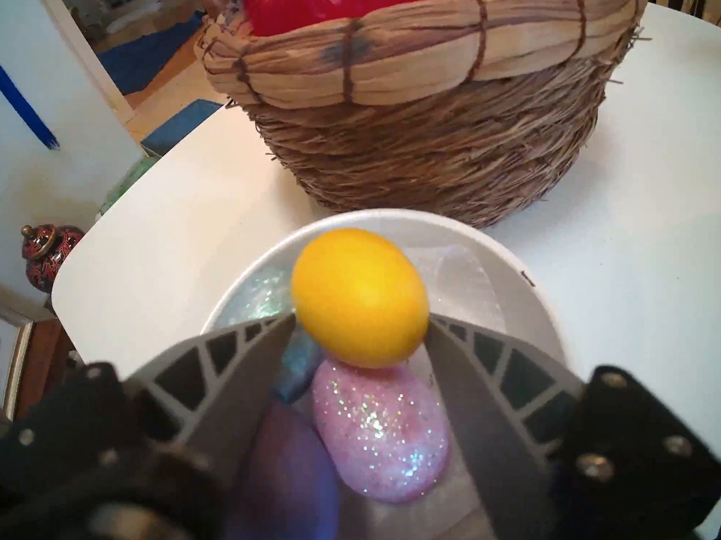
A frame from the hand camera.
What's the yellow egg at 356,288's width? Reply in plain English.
It's about 0.047 m across.
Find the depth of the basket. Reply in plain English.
0.120 m.
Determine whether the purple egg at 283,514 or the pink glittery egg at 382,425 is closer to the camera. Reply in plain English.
The closer one is the purple egg.
